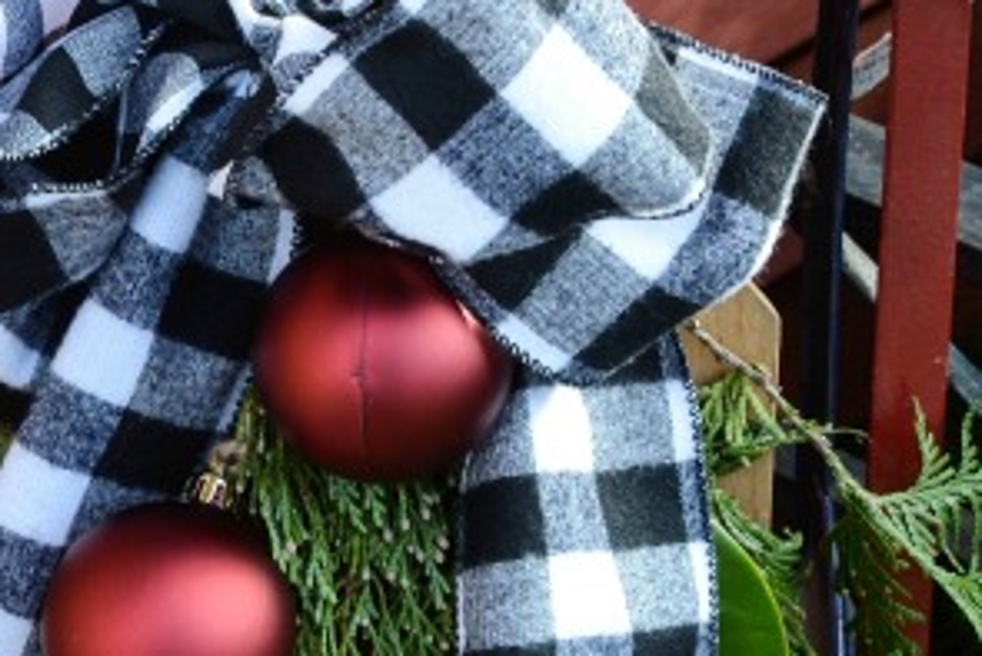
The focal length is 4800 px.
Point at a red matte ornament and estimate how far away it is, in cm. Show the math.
Pixel: (377, 364)
Endpoints: (281, 284), (484, 441)
Apparent span = sqrt((484 - 281)^2 + (441 - 284)^2) = 257 px
True span ≈ 6.7 cm
Depth = focal length * true span / apparent span = 4800 * 6.7 / 257 = 125.1 cm
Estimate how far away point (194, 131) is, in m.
1.28
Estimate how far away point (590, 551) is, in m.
1.30
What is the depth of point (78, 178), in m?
1.29
